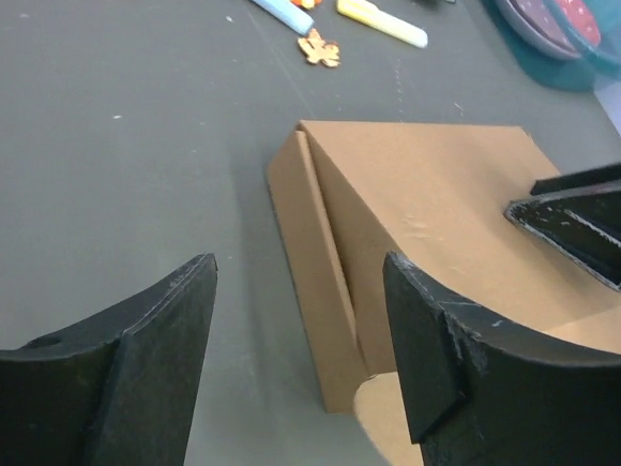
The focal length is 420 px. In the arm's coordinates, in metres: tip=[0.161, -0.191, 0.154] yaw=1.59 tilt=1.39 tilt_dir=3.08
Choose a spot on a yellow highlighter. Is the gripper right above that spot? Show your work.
Yellow highlighter: pixel (356, 8)
Spot straight below the gripper: (208, 339)
Error right in the picture ≈ 0.120 m
Error up in the picture ≈ 0.365 m
Picture right, in the arm's axes = (cos(yaw), sin(yaw)) = (cos(1.59), sin(1.59)) = (-0.019, 1.000)
Picture up, in the arm's axes = (-sin(yaw), cos(yaw)) = (-1.000, -0.019)
Move = error right * picture right + error up * picture up = 0.120 * (-0.019, 1.000) + 0.365 * (-1.000, -0.019) = (-0.367, 0.113) m
Target = tip + move = (0.161, -0.191) + (-0.367, 0.113) = (-0.206, -0.078) m
Length of the move = sqrt((-0.367)^2 + 0.113^2) = 0.384 m
Lined up (within 0.02 m)? 0.384 >= 0.02, so no
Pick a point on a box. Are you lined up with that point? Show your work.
Box: pixel (362, 192)
Spot straight below the gripper: (208, 339)
Error right in the picture ≈ 0.060 m
Error up in the picture ≈ 0.070 m
Picture right, in the arm's axes = (cos(yaw), sin(yaw)) = (cos(1.59), sin(1.59)) = (-0.019, 1.000)
Picture up, in the arm's axes = (-sin(yaw), cos(yaw)) = (-1.000, -0.019)
Move = error right * picture right + error up * picture up = 0.060 * (-0.019, 1.000) + 0.070 * (-1.000, -0.019) = (-0.071, 0.059) m
Target = tip + move = (0.161, -0.191) + (-0.071, 0.059) = (0.090, -0.132) m
Length of the move = sqrt((-0.071)^2 + 0.059^2) = 0.092 m
Lined up (within 0.02 m)? 0.092 >= 0.02, so no
